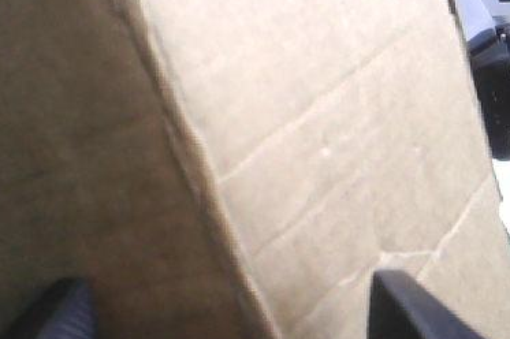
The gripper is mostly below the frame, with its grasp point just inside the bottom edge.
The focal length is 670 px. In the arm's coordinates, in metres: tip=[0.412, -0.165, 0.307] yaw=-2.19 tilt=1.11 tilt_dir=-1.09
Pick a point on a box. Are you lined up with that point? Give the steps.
Box: at (244, 194)
Where the gripper would land if it went straight down: (233, 322)
Gap right in the image ≈ -0.009 m
Gap up in the image ≈ 0.017 m
Image right, in the arm's axes = (cos(yaw), sin(yaw)) = (cos(-2.19), sin(-2.19)) = (-0.580, -0.814)
Image up, in the arm's axes = (-sin(yaw), cos(yaw)) = (0.814, -0.580)
Move = gap right × image right + gap up × image up = -0.009 × (-0.580, -0.814) + 0.017 × (0.814, -0.580) = (0.019, -0.003) m
New position = tip + move = (0.412, -0.165) + (0.019, -0.003) = (0.431, -0.168) m
Length of the move = √(0.019² + (-0.003)²) = 0.019 m
Lined up (within 0.02 m)? 0.019 < 0.02, so yes
